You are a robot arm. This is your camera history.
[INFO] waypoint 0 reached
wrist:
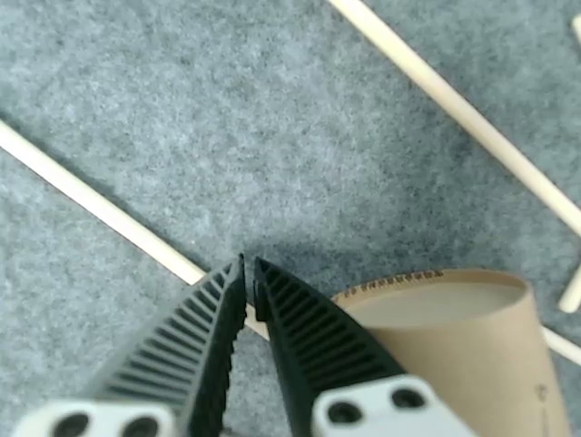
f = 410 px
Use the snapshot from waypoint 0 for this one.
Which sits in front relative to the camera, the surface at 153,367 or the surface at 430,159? The surface at 153,367
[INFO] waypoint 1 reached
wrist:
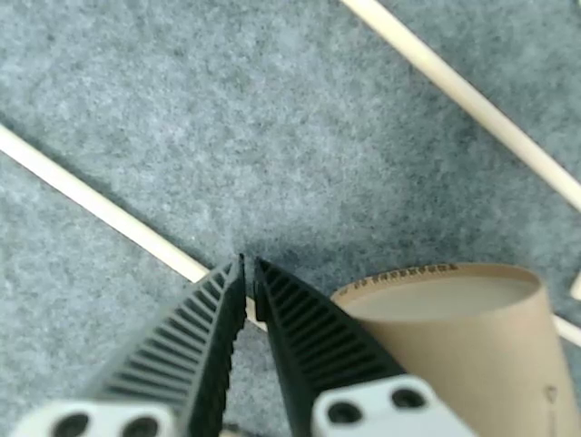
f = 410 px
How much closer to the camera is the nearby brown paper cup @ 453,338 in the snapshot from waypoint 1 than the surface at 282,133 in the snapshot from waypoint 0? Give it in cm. 3.6 centimetres
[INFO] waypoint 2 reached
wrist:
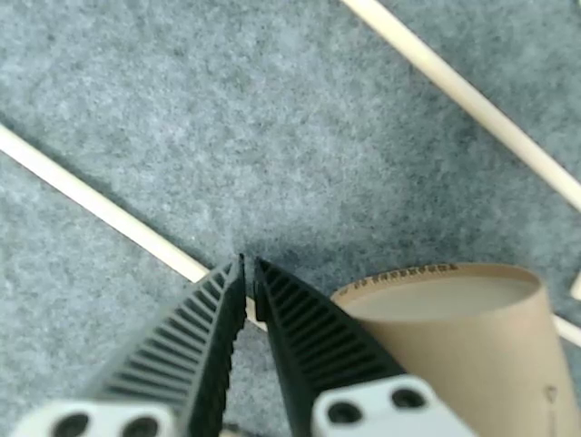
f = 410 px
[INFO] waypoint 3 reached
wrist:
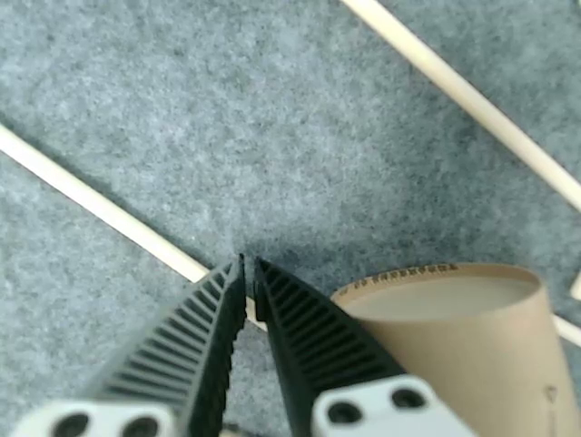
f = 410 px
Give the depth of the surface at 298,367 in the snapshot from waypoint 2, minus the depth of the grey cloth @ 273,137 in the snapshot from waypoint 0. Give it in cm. -3.7 centimetres
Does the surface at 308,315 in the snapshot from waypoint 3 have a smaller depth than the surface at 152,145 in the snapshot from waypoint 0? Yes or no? Yes
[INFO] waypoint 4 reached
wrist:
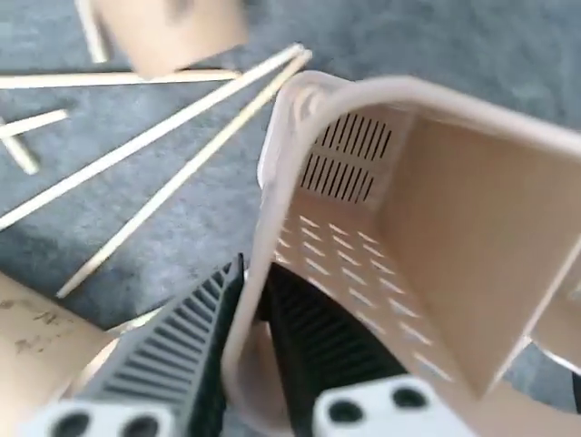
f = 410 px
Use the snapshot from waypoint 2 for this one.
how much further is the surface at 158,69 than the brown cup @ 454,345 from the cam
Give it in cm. 2.5 centimetres
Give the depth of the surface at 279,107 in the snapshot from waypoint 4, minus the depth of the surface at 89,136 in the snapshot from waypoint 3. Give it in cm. 11.0 centimetres
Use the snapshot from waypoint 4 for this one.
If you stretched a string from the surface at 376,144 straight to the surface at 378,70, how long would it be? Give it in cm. 4.2 centimetres
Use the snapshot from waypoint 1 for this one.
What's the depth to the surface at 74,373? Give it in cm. 13.0 centimetres
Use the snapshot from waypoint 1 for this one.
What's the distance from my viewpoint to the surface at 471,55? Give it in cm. 11.8 centimetres
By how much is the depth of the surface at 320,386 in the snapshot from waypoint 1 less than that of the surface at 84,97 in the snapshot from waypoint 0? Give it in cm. 3.7 centimetres
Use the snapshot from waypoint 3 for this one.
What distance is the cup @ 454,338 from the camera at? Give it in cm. 8.6 centimetres
